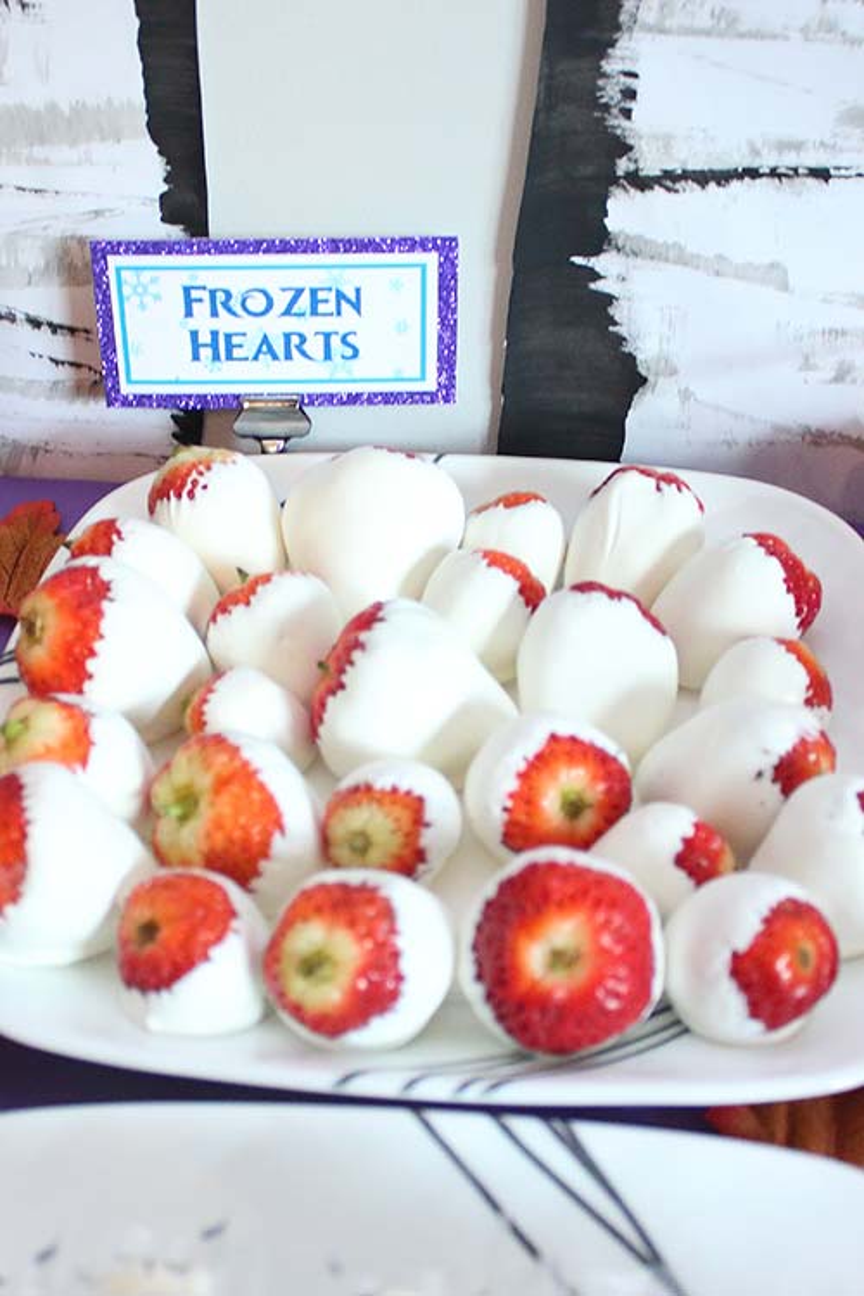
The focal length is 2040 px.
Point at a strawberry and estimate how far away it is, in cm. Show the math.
Location: (564, 952)
Edges: (564, 849), (564, 1053)
Size in pixels = 1053 − 849 = 204 px
Actual size ≈ 3.9 cm
Distance from the camera = focal length × actual size ÷ size in pixels = 2040 × 3.9 ÷ 204 = 39.0 cm
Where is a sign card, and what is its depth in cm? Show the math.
Location: (279, 320)
Edges: (99, 320), (455, 320)
Size in pixels = 455 − 99 = 356 px
Actual size ≈ 9.6 cm
Distance from the camera = focal length × actual size ÷ size in pixels = 2040 × 9.6 ÷ 356 = 55.0 cm
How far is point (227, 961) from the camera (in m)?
0.39
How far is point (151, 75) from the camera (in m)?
0.52
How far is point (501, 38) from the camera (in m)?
0.51
